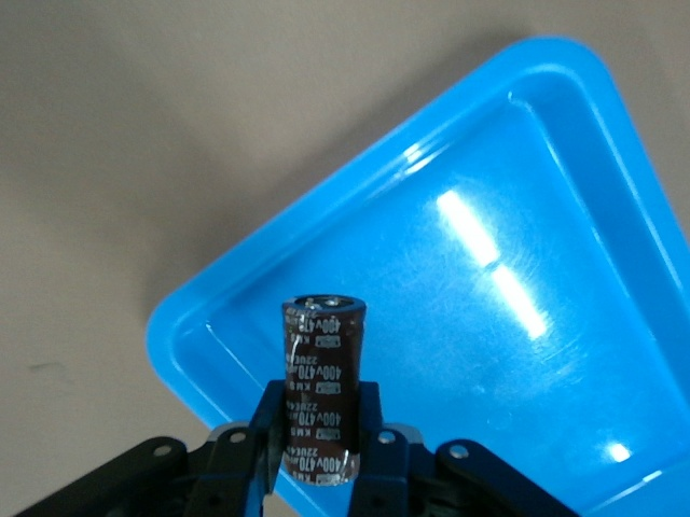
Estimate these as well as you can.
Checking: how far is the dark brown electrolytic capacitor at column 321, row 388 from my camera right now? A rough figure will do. roughly 14 cm
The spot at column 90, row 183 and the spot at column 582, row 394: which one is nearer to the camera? the spot at column 90, row 183
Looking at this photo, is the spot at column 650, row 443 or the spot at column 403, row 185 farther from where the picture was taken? the spot at column 650, row 443
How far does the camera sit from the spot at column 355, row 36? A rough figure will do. roughly 20 cm
